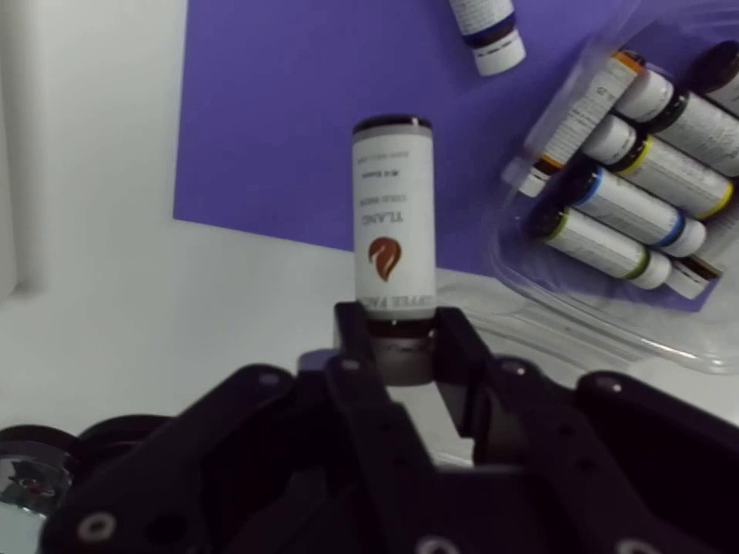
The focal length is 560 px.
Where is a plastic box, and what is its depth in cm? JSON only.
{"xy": [722, 339], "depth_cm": 36.0}
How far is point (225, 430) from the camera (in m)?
0.102
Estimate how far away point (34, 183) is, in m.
0.322
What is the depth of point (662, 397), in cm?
11.7
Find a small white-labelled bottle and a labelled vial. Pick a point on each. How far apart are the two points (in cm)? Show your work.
Small white-labelled bottle: pixel (390, 137), depth ≈ 16.4 cm
Labelled vial: pixel (633, 152), depth ≈ 27.9 cm
Gap in the image plane ≈ 14.0 cm
Depth gap = 27.9 - 16.4 = 11.5 cm
Total distance = √(gap in the image plane² + depth gap²) = √(14.0² + 11.5²) = 18.1 cm
